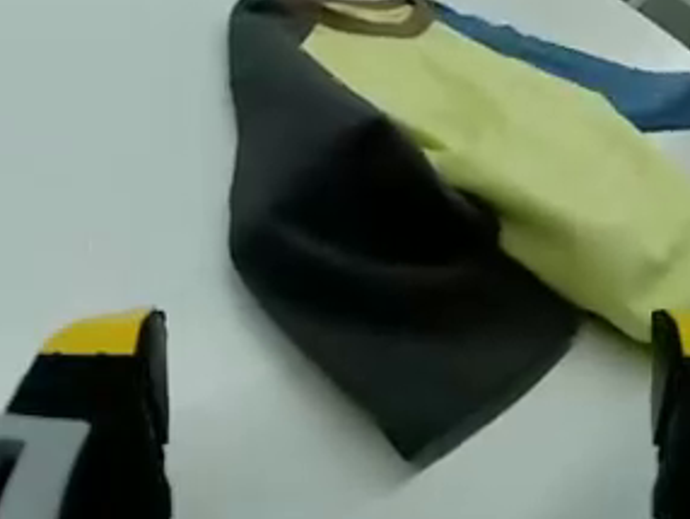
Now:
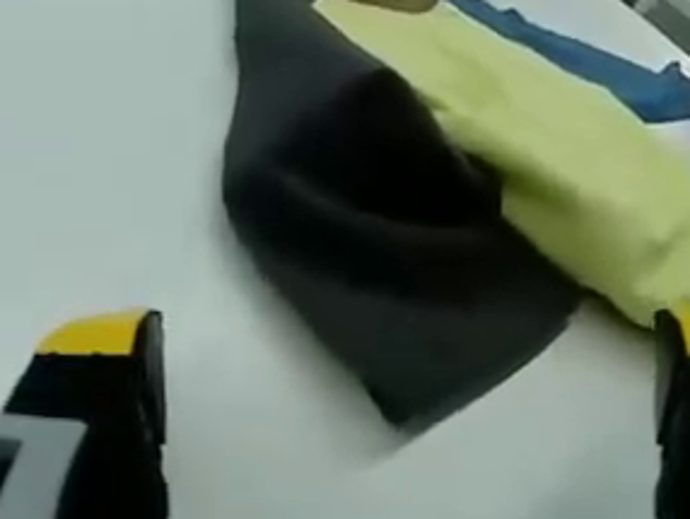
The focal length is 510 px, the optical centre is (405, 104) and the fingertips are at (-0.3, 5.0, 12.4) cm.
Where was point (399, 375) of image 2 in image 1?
[409, 411]
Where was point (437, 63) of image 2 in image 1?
[431, 91]
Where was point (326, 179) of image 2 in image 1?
[327, 230]
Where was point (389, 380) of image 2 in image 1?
[400, 416]
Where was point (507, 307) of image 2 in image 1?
[508, 337]
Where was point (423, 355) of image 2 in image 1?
[431, 391]
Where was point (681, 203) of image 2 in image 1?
[679, 219]
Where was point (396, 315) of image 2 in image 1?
[401, 353]
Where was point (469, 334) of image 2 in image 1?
[472, 366]
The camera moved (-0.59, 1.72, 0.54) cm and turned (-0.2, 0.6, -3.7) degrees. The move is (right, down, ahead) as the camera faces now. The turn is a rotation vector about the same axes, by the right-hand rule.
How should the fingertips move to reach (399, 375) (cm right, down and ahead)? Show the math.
In image 1: (409, 411)
Lens distortion: too large to triangulate
Depth: about 14.0 cm
Right of the camera: about -0.2 cm
Down from the camera: about 8.3 cm
From the fingertips = (right, down, depth) - fingertips = (-0.2, 8.3, 14.0) - (-0.3, 5.0, 12.4) = (0.1, 3.3, 1.6) cm
Would closing now pinch that exact spot? no
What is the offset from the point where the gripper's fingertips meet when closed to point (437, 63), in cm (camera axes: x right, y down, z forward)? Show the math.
In image 1: (431, 91)
Lens distortion: small
With the camera's turn undone = (431, 91) rotated by (0.2, -0.6, 3.7) degrees = (426, 91)
Disparity in y = 91 - 63 = 28 px
Pixels from centre = 91 - 104 = -13 px
Depth = (focal length * move down - pixels from centre * move ahead) / disparity = (510 * 1.72 - (-13) * 0.54) / 28 = (877.2 - (-7.02)) / 28 = 884.22 / 28 = 31.6 cm
Right of the camera = (x - centre x) * depth / focal length = (437 - 405) * 31.6 / 510 = 2.0 cm
Down from the camera = (y - centre y) * depth / focal length = (63 - 104) * 31.6 / 510 = -2.5 cm
From the fingertips = (right, down, depth) - fingertips = (2.0, -2.5, 31.6) - (-0.3, 5.0, 12.4) = (2.3, -7.5, 19.2) cm
Would closing now pinch that exact spot? no
